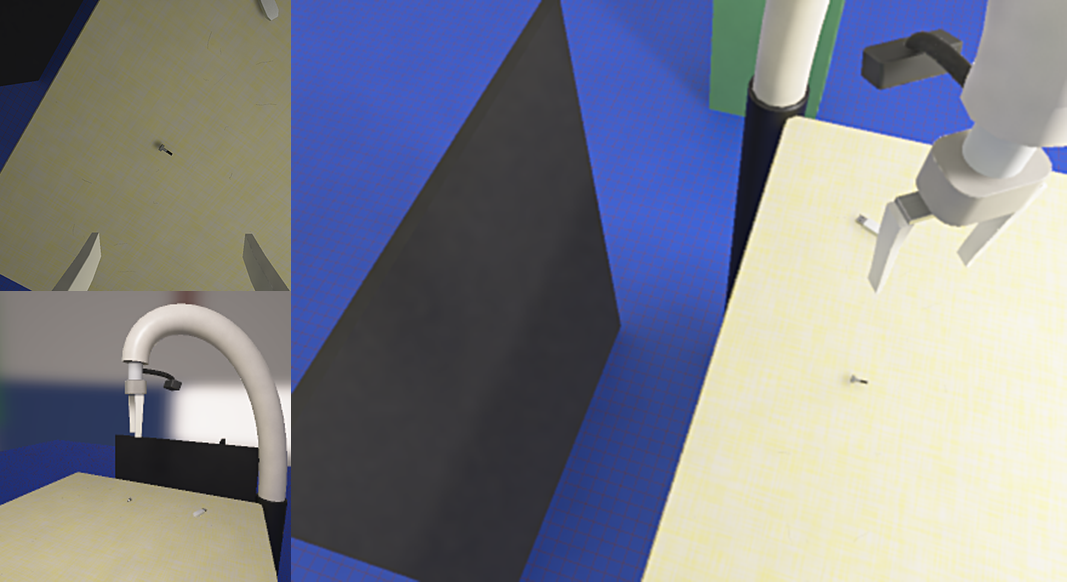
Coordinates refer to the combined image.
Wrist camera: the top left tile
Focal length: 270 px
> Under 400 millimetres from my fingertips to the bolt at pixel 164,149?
Yes
